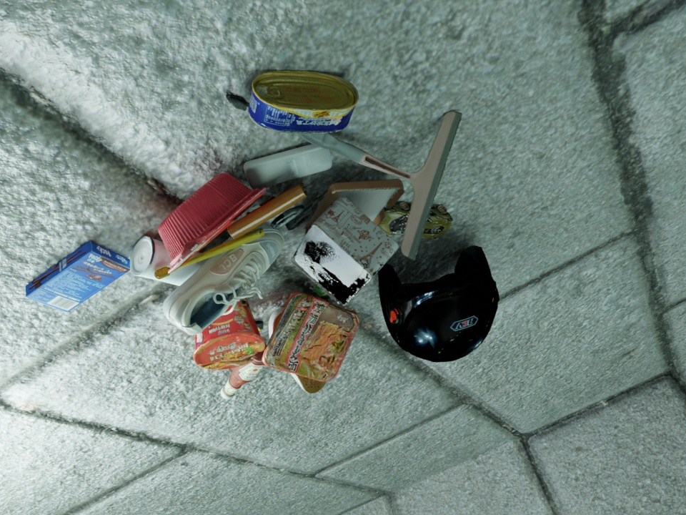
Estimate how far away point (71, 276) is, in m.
1.081
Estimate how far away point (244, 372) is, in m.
1.479
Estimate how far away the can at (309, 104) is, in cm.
89.4
